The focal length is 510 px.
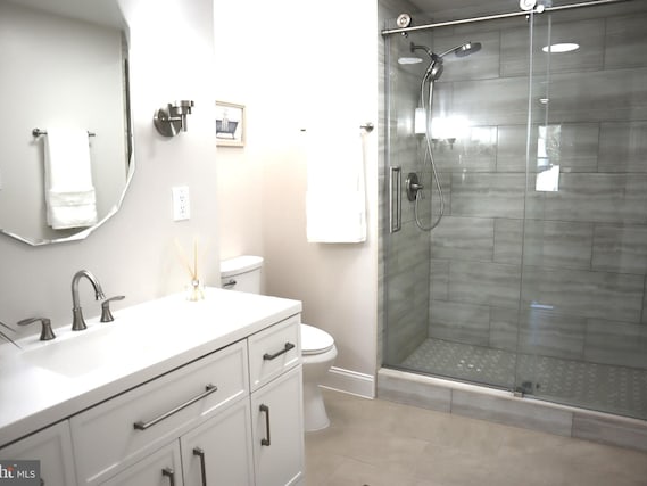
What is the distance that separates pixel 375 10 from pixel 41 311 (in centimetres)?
225

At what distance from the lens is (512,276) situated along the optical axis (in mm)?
3519

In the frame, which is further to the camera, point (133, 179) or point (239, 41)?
point (239, 41)

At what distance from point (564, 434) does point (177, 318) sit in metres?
2.05

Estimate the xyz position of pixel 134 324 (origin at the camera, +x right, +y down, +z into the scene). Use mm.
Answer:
(-665, 289, 1801)

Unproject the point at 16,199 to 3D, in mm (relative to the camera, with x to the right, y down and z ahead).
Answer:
(-957, -135, 1593)

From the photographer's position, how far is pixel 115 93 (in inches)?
73.2

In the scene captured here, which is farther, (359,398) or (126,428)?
(359,398)

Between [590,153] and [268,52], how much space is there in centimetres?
201

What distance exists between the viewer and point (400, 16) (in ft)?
9.47

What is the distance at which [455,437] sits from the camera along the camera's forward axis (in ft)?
8.67

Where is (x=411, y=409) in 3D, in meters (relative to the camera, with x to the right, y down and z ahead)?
(0.51, 0.97, 2.97)

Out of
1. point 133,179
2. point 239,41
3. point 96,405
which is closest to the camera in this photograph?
point 96,405

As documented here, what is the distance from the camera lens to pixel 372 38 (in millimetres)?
2853

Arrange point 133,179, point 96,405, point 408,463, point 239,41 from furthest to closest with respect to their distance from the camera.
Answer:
point 239,41 → point 408,463 → point 133,179 → point 96,405

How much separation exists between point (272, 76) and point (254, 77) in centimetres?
12

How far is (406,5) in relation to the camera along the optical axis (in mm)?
3201

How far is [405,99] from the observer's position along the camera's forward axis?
3.18 metres

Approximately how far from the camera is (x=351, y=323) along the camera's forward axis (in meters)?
3.17

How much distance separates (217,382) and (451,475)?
1311mm

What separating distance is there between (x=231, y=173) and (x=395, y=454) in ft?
5.93

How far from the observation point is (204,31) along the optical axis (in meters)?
2.18

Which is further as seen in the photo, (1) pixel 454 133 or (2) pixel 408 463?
(1) pixel 454 133
